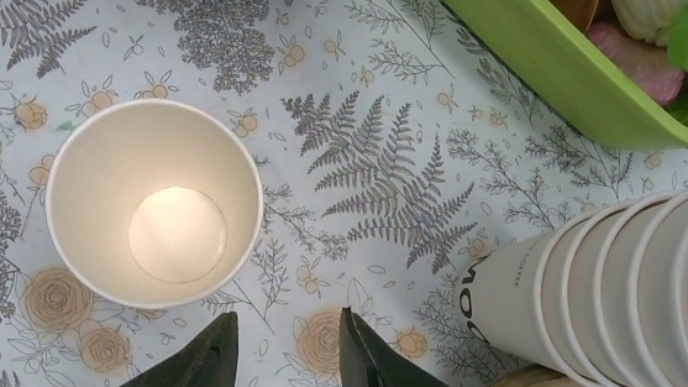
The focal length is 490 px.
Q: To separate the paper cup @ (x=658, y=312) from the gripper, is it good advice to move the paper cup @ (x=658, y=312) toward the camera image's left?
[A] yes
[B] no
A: [B] no
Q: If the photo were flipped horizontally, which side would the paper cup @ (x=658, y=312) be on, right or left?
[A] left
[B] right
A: [A] left
